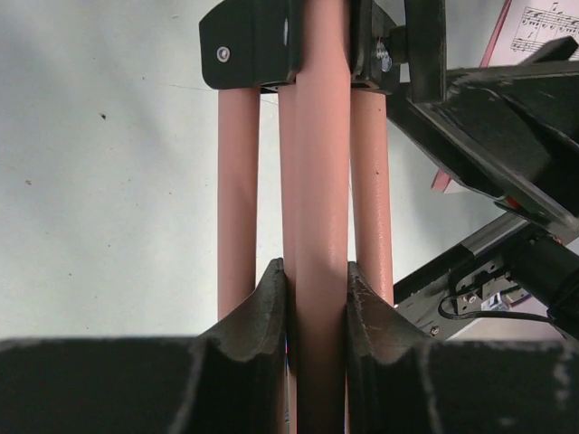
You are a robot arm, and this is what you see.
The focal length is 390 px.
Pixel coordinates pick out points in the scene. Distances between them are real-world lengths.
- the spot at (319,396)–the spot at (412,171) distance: 9.1 inches
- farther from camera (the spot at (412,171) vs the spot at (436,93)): The spot at (412,171)
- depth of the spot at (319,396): 4.0 inches
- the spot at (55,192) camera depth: 8.2 inches
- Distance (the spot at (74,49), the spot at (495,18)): 10.0 inches
